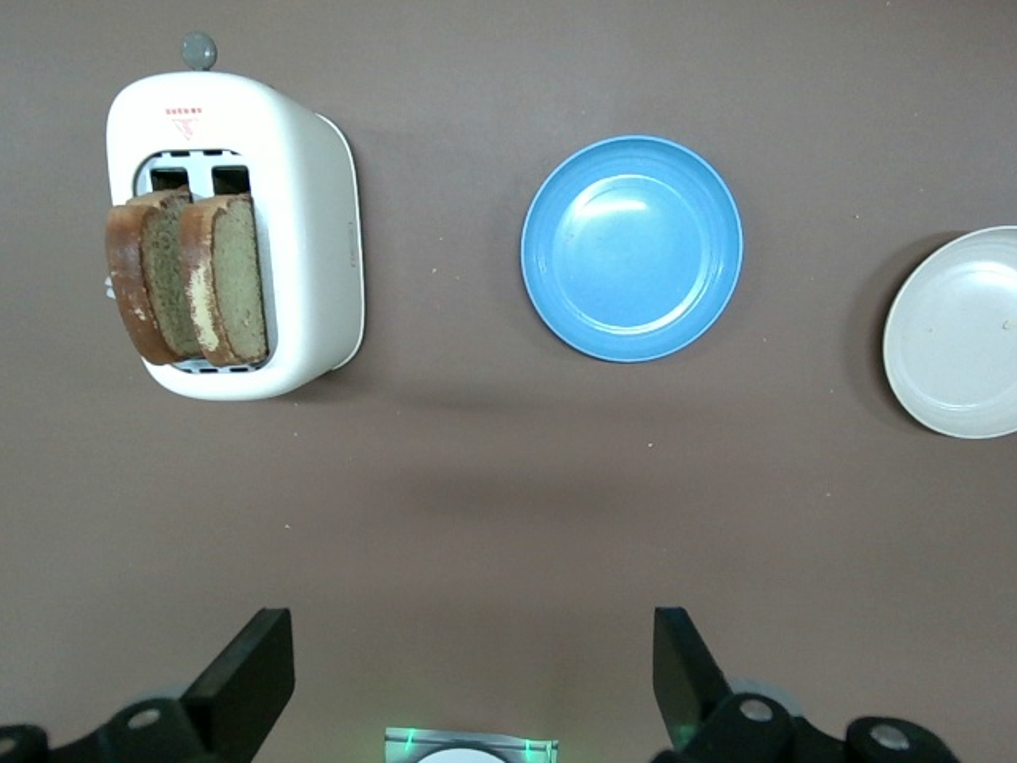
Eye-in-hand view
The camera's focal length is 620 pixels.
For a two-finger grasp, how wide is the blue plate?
Around 7.7 inches.
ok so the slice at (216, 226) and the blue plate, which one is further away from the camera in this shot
The blue plate.
